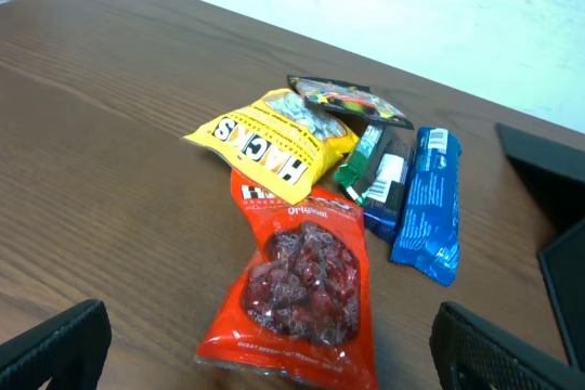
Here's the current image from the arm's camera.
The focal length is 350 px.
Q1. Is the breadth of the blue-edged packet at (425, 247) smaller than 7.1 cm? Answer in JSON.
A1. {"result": true}

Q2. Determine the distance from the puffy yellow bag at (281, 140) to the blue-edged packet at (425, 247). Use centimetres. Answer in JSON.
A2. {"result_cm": 14.2}

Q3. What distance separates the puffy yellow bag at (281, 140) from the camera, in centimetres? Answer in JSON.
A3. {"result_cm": 28.9}

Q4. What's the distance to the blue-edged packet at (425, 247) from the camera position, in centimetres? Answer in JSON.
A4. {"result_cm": 27.5}

